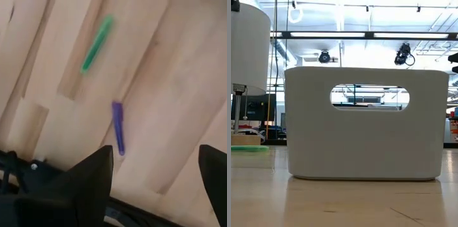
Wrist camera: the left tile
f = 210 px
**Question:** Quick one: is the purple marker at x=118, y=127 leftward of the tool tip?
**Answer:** Yes.

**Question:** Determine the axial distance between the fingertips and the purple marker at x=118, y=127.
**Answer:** 7.9 in.

